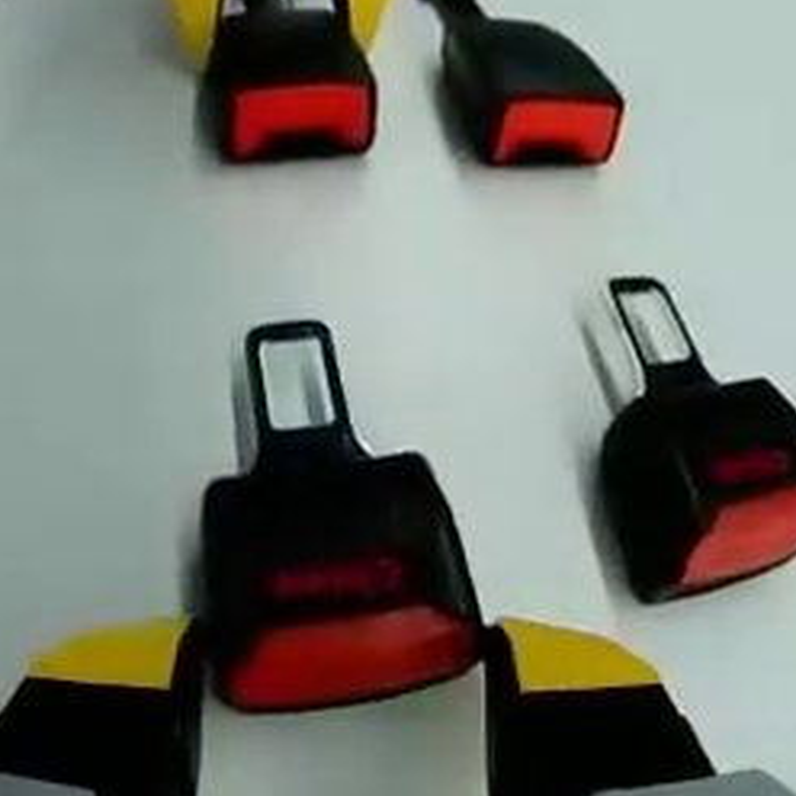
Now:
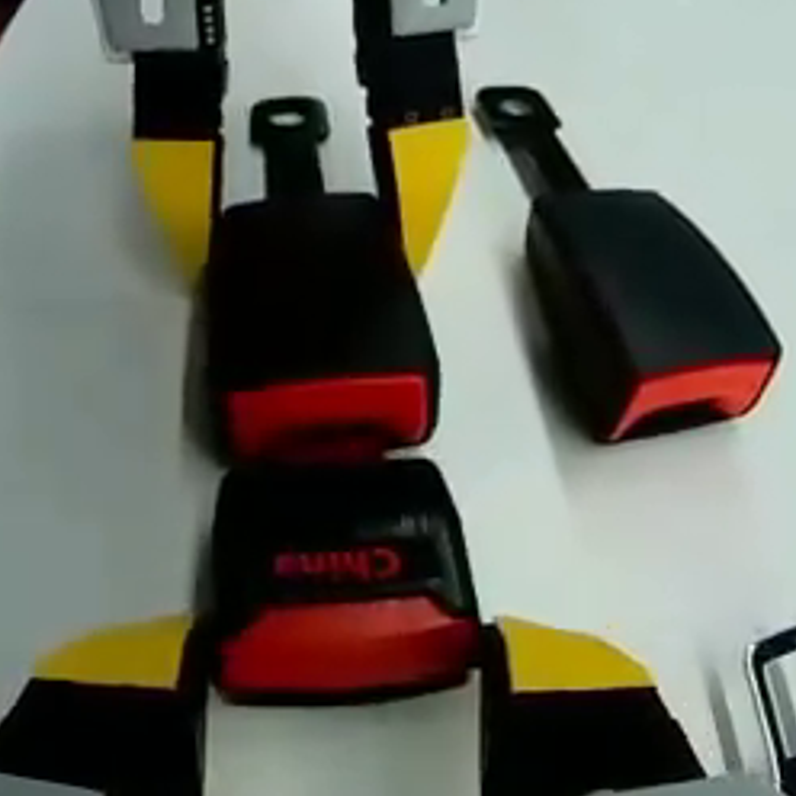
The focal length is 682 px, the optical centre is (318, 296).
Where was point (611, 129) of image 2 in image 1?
[520, 3]
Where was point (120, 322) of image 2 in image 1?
[138, 93]
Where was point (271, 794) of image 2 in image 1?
[238, 366]
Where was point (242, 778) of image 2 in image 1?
[217, 355]
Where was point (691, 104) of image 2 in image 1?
out of view
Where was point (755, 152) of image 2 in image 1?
[643, 28]
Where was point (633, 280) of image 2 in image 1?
[511, 57]
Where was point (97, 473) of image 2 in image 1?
[119, 175]
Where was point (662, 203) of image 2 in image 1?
[543, 27]
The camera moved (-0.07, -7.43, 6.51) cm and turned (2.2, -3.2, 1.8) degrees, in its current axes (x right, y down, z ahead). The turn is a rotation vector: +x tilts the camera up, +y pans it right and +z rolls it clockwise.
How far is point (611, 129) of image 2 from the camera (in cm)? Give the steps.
In image 1: (520, 3)
Lens distortion: too large to triangulate
Depth ≈ 24.9 cm
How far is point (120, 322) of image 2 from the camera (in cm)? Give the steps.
In image 1: (138, 93)
Lens distortion: too large to triangulate
Depth ≈ 19.0 cm
